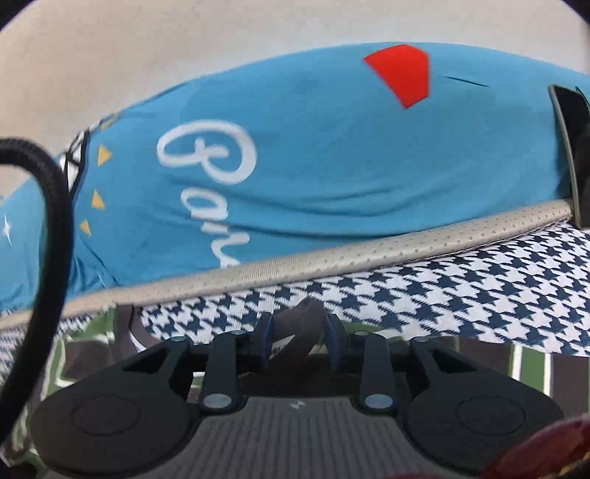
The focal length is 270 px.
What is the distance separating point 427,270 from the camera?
19.8 cm

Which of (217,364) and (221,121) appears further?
(221,121)

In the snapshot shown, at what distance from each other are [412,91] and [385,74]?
2.7 cm

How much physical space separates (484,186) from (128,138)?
0.339 m

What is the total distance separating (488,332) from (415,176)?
0.140 m

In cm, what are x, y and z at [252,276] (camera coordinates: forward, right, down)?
(22.8, -3.6, 1.9)

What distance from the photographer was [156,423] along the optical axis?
4.4 cm

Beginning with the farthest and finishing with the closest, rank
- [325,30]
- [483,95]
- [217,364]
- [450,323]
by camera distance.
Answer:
1. [325,30]
2. [483,95]
3. [450,323]
4. [217,364]

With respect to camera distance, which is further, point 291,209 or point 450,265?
point 291,209

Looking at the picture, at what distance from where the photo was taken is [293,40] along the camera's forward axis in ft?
0.745

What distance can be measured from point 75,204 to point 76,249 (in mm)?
53

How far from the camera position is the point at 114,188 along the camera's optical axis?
21.9 cm

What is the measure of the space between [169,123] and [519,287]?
319 millimetres

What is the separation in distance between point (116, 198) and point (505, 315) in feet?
1.132

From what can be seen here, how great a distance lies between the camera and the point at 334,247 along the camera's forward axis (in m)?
0.226

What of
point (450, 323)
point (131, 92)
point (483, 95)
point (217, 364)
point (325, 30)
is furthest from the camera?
point (131, 92)

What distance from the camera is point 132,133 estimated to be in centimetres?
20.4

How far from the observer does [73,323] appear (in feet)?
0.805

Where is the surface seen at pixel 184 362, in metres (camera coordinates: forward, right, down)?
(0.076, -0.035, 0.034)

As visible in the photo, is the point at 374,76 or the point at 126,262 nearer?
the point at 374,76

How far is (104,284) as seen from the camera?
258mm

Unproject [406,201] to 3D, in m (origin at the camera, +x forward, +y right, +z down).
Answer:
(0.221, 0.095, -0.045)

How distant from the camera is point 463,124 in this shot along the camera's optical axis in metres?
0.193
